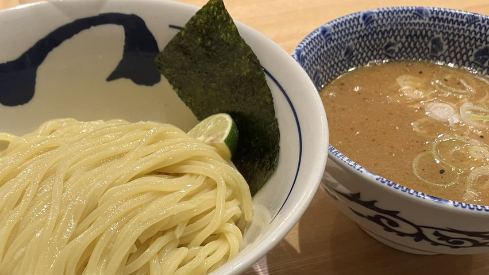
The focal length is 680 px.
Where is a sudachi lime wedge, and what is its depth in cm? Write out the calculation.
Location: (218, 133)
Endpoints: (199, 122), (237, 145)
Apparent size = √((237 − 199)² + (145 − 122)²) = 44 px
Actual size ≈ 2.2 cm
Distance from the camera = focal length × actual size / apparent size = 680 × 2.2 / 44 = 34.0 cm
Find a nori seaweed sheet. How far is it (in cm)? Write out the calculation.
Location: (224, 86)
Endpoints: (190, 18), (270, 174)
Apparent size = √((270 − 190)² + (174 − 18)²) = 175 px
Actual size ≈ 8.6 cm
Distance from the camera = focal length × actual size / apparent size = 680 × 8.6 / 175 = 33.4 cm
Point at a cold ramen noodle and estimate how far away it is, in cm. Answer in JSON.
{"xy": [92, 216], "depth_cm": 30.0}
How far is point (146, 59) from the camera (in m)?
0.357
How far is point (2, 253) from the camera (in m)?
0.293
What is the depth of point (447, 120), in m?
0.378
